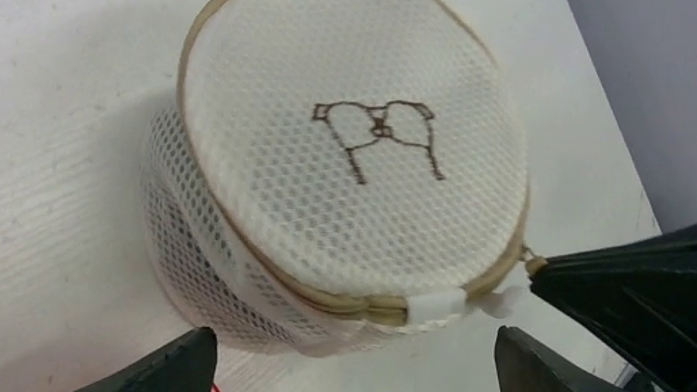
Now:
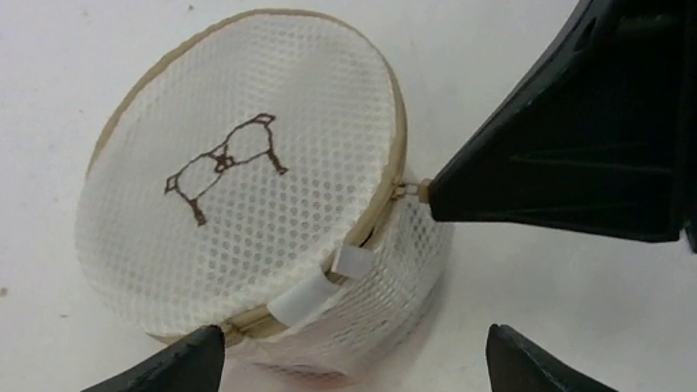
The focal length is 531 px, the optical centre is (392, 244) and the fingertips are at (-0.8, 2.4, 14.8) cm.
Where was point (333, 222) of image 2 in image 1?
[475, 253]
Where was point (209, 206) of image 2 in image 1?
[365, 167]
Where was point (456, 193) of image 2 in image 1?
[567, 285]
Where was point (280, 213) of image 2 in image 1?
[432, 217]
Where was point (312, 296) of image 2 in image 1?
[444, 312]
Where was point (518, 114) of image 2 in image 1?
[663, 272]
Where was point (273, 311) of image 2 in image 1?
[410, 308]
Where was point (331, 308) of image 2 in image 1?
[439, 326]
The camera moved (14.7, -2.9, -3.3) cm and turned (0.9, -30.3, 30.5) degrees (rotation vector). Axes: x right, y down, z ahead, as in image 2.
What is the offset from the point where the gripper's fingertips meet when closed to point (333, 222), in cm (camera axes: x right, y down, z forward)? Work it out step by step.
Same point in image 1: (475, 253)
Lens distortion: small
Corrected for the turn = (475, 253) rotated by (-0.9, 30.3, -30.5) degrees = (800, 122)
Disparity in x = 800 − 333 = 467 px
Pixels from centre = 800 − 392 = 408 px
Depth = (focal length × move right − pixels from centre × move ahead) ÷ disparity = (531 × 14.7 − 408 × (-3.3)) ÷ 467 = (7805.7 − (-1346.4)) ÷ 467 = 9152.1 ÷ 467 = 19.6 cm
Right of the camera = (x − centre x) × depth ÷ focal length = (333 − 392) × 19.6 ÷ 531 = -2.2 cm
Down from the camera = (y − centre y) × depth ÷ focal length = (222 − 244) × 19.6 ÷ 531 = -0.8 cm
Offset = (right, down, depth) − fingertips = (-2.2, -0.8, 19.6) − (-0.8, 2.4, 14.8) = (-1.4, -3.2, 4.8) cm
Would closing now pinch that exact spot? no
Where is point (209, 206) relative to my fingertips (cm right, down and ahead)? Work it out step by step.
Same point in image 1: (365, 167)
Lens distortion: small
Corrected for the turn = (365, 167) rotated by (-0.9, 30.3, -30.5) degrees = (612, 116)
Disparity in x = 612 − 209 = 403 px
Pixels from centre = 612 − 392 = 220 px
Depth = (focal length × move right − pixels from centre × move ahead) ÷ disparity = (531 × 14.7 − 220 × (-3.3)) ÷ 403 = (7805.7 − (-726)) ÷ 403 = 8531.7 ÷ 403 = 21.2 cm
Right of the camera = (x − centre x) × depth ÷ focal length = (209 − 392) × 21.2 ÷ 531 = -7.3 cm
Down from the camera = (y − centre y) × depth ÷ focal length = (206 − 244) × 21.2 ÷ 531 = -1.5 cm
Offset = (right, down, depth) − fingertips = (-7.3, -1.5, 21.2) − (-0.8, 2.4, 14.8) = (-6.5, -3.9, 6.4) cm
Would closing now pinch that exact spot? no
